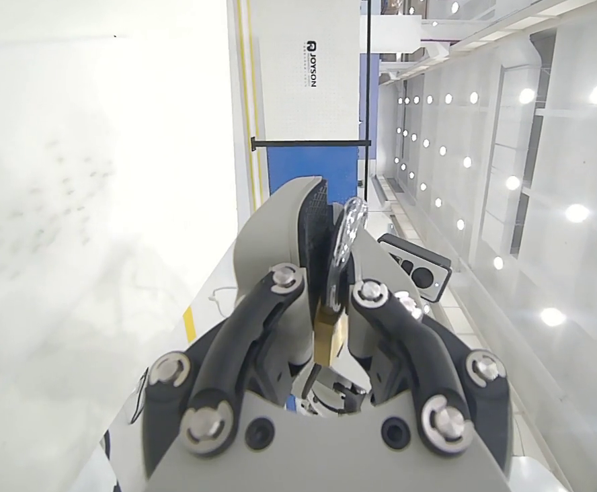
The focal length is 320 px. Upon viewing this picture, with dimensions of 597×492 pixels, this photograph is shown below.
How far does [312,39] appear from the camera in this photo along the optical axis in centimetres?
257.4

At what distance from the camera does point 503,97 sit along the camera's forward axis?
518.1 centimetres

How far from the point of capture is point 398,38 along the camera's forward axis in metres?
5.42

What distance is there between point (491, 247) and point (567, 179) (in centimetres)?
200.5

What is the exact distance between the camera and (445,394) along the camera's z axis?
66 millimetres

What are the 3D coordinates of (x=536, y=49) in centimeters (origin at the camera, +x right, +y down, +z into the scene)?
(386.7, -318.5, 440.9)

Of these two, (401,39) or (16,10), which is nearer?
(16,10)

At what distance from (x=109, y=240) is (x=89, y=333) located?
8.6cm

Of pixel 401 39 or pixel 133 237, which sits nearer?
pixel 133 237

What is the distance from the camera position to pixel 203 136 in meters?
0.53

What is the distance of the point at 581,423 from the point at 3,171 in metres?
6.15

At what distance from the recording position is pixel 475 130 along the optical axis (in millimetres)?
5971

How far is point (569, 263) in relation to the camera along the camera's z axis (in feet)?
13.50

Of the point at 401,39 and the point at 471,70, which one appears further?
the point at 471,70

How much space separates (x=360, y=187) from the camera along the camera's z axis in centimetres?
322.1

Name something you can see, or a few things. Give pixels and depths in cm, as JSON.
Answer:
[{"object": "padlock", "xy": [329, 337], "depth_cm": 11.6}]

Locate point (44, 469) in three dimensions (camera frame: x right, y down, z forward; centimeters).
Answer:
(-20.2, 17.8, 27.8)

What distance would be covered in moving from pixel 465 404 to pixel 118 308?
1.209 ft
